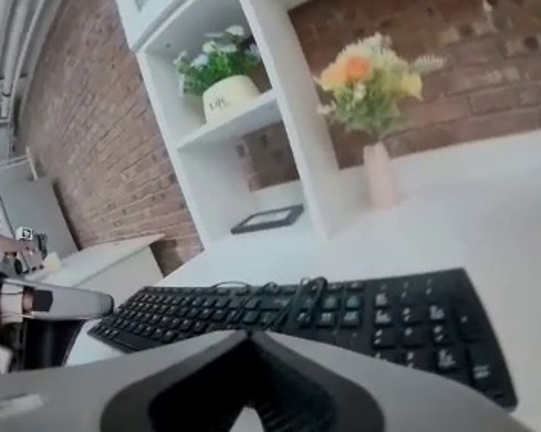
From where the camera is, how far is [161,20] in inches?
14.07

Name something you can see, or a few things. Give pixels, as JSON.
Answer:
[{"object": "keyboard", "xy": [333, 313]}]

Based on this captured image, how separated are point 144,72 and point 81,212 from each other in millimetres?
1730

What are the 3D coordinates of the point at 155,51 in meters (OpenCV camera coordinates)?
(-0.258, -0.382, 0.426)

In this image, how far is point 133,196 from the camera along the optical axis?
1133 mm

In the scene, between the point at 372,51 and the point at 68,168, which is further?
the point at 68,168

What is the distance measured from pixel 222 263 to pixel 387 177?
0.355 meters

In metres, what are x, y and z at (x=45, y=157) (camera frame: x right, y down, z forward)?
(-2.257, -0.596, 1.690)

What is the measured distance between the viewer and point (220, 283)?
0.352 meters

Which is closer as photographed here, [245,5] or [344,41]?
[245,5]

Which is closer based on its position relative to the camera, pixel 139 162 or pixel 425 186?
pixel 425 186

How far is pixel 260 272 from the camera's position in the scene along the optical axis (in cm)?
34.9

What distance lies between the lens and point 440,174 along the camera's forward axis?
1.491ft

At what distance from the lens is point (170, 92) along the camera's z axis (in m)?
0.471

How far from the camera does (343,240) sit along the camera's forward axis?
37.0 centimetres

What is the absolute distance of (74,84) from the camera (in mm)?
1078

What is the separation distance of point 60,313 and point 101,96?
4.377ft

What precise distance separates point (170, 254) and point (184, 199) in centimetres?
37.5
